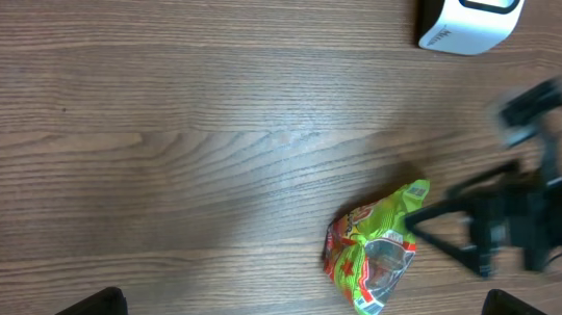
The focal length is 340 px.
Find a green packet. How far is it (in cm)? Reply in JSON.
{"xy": [372, 244], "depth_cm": 33.8}
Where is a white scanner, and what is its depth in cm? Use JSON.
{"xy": [466, 25], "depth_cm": 34.5}
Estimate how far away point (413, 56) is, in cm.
40.0
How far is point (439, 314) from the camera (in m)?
0.43
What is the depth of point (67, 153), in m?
0.33
